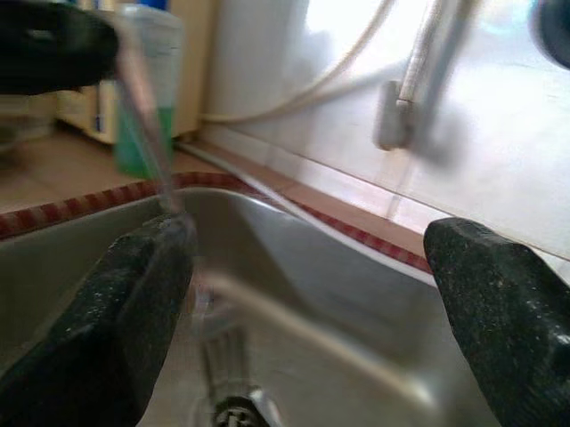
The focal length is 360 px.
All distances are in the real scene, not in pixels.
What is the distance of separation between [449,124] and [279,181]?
216mm

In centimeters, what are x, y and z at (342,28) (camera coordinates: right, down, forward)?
(6.7, -21.2, 41.6)

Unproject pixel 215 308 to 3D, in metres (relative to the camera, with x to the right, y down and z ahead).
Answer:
(-0.090, 0.127, 0.454)

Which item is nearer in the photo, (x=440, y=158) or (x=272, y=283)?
(x=440, y=158)

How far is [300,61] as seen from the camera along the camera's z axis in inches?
17.77

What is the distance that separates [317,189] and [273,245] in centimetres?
10.3

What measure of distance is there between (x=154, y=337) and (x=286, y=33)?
45.7 cm

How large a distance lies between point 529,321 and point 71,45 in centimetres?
15.4

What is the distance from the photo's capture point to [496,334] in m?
0.07

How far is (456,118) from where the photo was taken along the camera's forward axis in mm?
382

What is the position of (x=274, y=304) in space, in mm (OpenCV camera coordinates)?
(-14, 122, 453)

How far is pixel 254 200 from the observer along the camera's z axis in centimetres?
43.3

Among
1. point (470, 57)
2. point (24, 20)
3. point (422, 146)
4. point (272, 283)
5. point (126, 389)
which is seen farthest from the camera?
point (272, 283)

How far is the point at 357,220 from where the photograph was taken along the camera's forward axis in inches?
16.74

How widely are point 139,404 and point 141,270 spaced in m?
0.02

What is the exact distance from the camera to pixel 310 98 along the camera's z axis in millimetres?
454

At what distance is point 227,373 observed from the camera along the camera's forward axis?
37.9 cm

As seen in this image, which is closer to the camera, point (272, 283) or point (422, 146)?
point (422, 146)

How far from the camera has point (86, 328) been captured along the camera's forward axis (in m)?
0.06

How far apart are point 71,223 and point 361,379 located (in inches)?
13.27

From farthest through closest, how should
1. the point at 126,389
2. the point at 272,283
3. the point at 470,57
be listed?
the point at 272,283 > the point at 470,57 > the point at 126,389

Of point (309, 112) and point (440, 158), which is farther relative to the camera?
point (309, 112)

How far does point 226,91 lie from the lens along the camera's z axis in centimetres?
51.4
